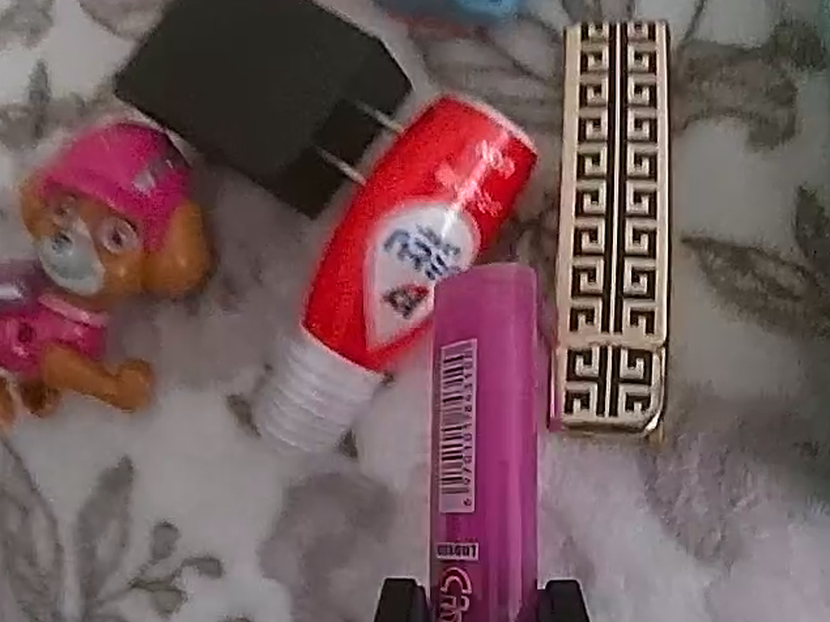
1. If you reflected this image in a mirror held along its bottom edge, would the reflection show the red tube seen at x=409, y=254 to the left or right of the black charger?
right
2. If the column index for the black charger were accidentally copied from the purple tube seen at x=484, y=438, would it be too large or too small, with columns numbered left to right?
too large
